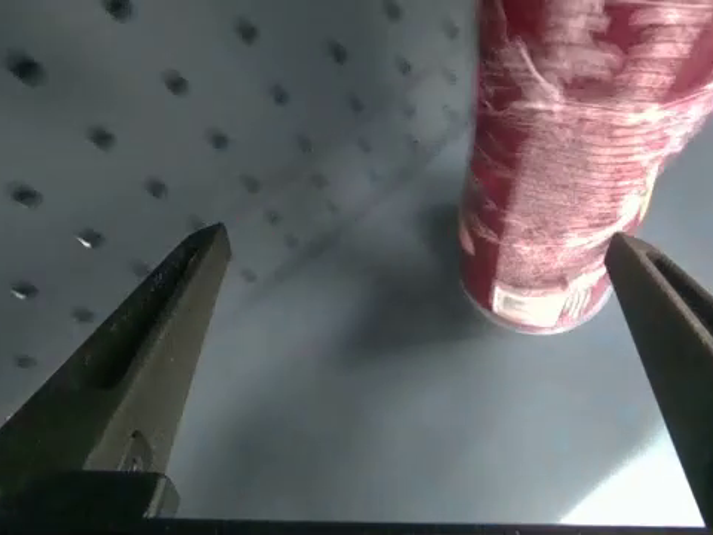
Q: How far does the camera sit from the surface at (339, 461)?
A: From the viewpoint of this photo, the surface at (339, 461) is 19.9 centimeters away.
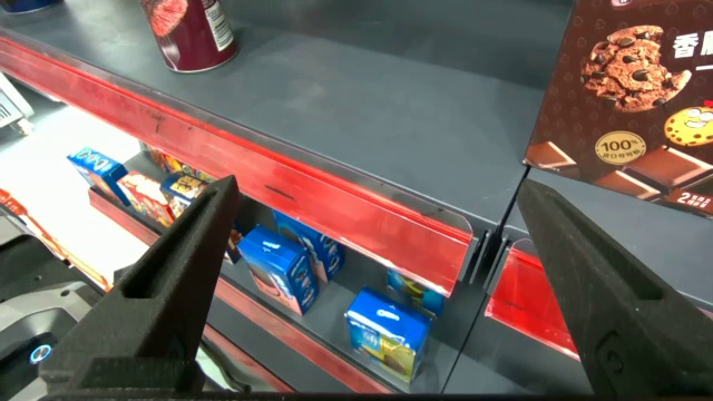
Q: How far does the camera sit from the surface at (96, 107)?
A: From the viewpoint of this photo, the surface at (96, 107) is 35.9 centimeters away.
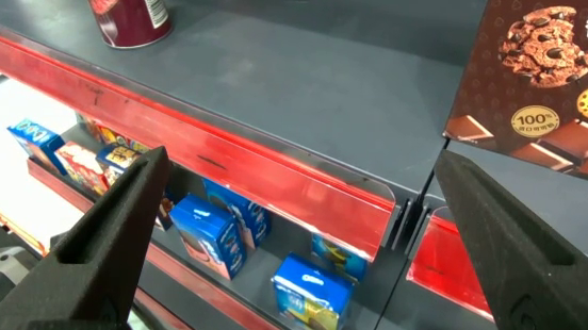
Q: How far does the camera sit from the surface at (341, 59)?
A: From the viewpoint of this photo, the surface at (341, 59) is 29.1 centimeters away.
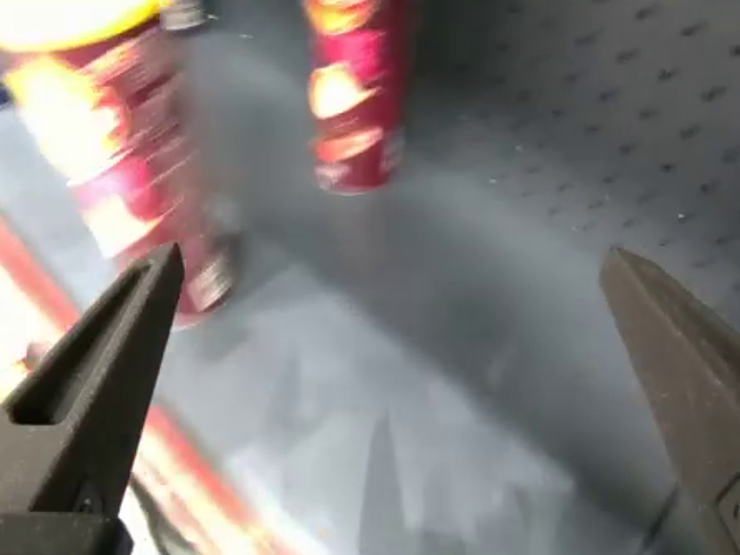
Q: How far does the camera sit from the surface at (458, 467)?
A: From the viewpoint of this photo, the surface at (458, 467) is 32.1 centimeters away.
